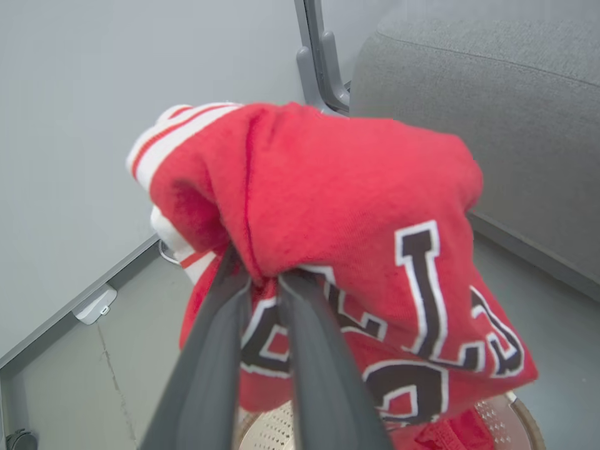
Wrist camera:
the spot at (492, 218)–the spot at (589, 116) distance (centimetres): 18.4
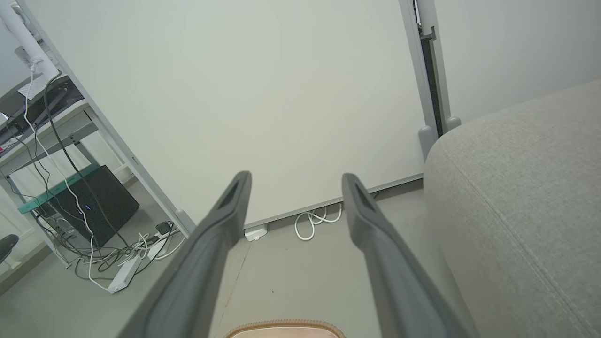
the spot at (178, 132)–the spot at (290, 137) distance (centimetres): 37.9
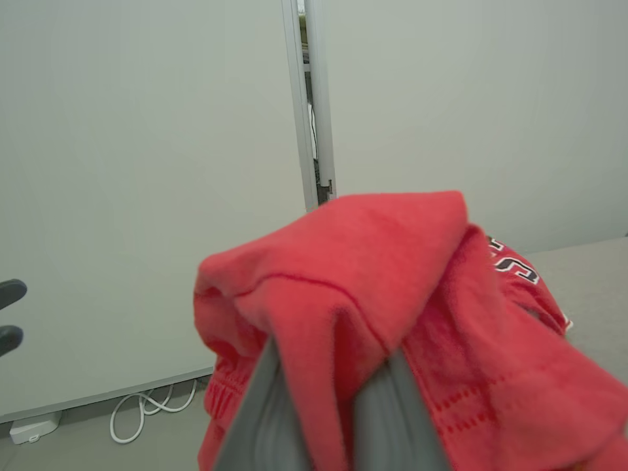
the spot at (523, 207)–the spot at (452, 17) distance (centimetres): 53.6
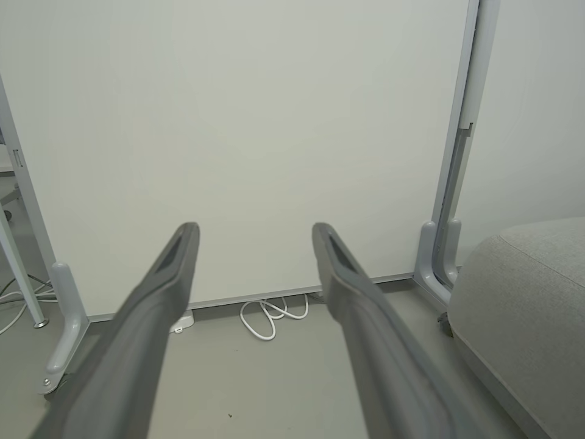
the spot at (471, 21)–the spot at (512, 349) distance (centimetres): 66.6
